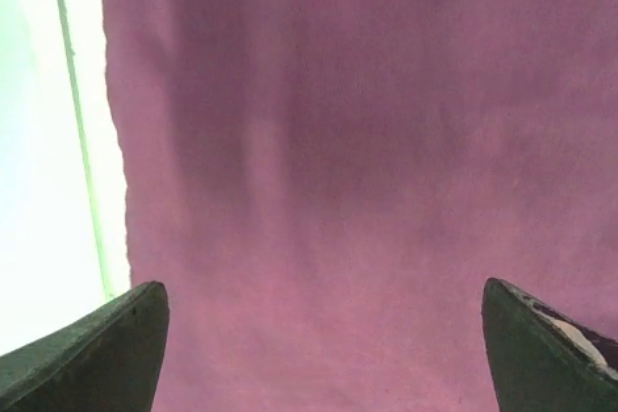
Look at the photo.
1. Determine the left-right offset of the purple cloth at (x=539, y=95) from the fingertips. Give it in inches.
2.4 in to the right, roughly.
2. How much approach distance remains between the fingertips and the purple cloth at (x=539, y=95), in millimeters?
Estimated 46 mm.
